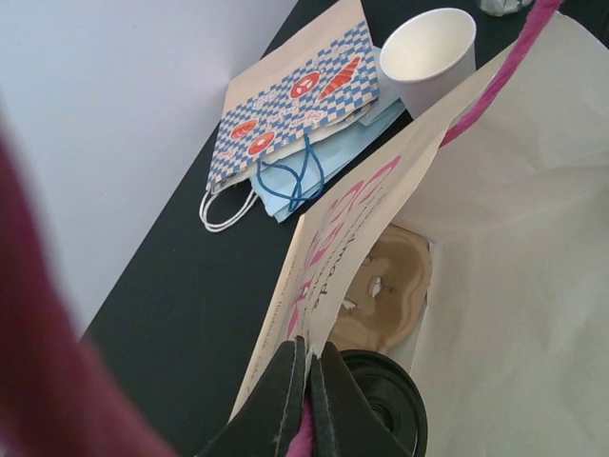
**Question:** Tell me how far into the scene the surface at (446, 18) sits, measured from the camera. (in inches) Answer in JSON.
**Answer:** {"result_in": 13.5}

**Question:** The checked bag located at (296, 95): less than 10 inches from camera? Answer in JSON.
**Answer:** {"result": false}

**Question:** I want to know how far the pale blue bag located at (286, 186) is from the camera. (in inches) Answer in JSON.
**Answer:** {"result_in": 18.9}

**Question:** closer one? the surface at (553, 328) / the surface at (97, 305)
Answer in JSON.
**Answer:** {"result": "surface at (553, 328)"}

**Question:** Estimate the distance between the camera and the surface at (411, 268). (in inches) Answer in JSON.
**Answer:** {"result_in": 11.5}

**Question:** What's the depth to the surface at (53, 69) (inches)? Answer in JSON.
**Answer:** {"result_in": 19.8}

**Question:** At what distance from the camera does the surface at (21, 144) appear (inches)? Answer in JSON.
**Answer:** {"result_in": 19.6}

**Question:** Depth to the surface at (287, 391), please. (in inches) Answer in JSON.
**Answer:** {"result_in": 2.6}

